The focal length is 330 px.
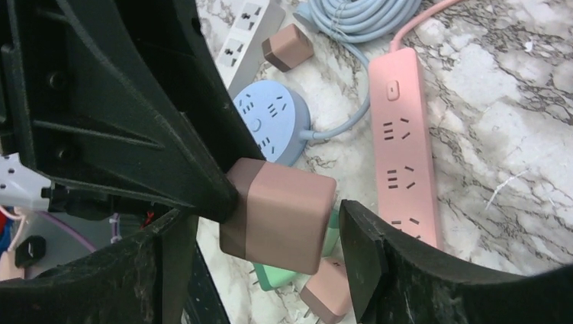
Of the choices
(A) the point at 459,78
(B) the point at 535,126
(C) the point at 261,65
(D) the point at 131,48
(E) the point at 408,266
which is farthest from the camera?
(C) the point at 261,65

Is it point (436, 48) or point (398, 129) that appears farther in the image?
point (436, 48)

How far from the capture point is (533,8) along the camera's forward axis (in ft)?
0.86

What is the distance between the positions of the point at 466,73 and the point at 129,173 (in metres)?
0.28

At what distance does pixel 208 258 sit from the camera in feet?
1.38

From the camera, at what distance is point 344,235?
137 millimetres

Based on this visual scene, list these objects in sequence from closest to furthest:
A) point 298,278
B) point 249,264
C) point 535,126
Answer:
point 535,126 → point 298,278 → point 249,264

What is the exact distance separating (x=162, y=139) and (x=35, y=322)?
7.9 centimetres

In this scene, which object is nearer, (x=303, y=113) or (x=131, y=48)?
(x=131, y=48)

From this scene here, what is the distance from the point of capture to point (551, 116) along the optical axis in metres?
0.24

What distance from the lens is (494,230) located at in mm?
250

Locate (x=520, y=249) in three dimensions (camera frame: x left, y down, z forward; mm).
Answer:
(-171, 64, 239)

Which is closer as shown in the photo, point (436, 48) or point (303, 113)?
point (436, 48)

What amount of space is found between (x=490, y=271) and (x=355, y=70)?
30.4 centimetres

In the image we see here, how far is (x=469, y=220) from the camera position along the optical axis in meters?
0.26

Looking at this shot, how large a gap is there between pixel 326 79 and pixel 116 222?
42.3 centimetres

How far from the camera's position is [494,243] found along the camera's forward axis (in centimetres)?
24.9

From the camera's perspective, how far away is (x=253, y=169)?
137 millimetres

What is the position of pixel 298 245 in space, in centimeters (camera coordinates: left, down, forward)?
(-0.5, 3.3, 13.1)

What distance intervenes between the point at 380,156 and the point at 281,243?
0.582 feet

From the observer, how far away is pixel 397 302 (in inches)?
3.04

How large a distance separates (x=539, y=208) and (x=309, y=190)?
8.14 inches

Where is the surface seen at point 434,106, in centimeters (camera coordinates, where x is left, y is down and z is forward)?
(-13.2, -5.0, 29.5)
